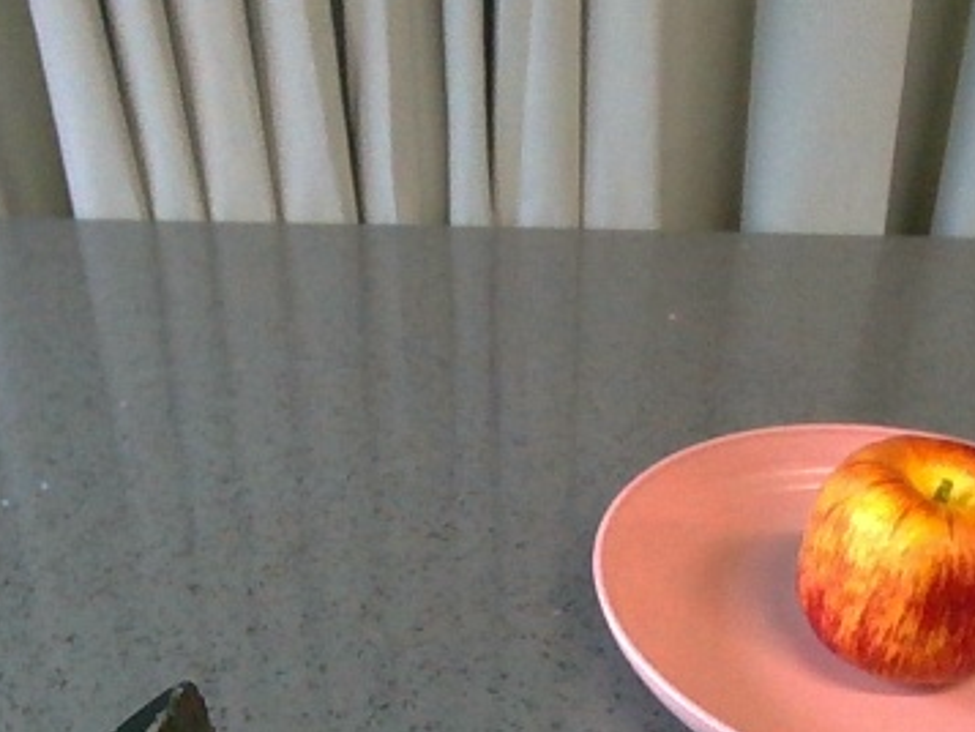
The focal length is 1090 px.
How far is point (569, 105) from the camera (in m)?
0.688
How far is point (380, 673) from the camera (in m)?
0.335
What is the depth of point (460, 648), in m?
0.345
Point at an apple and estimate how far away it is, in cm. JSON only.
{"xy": [927, 550], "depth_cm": 29.1}
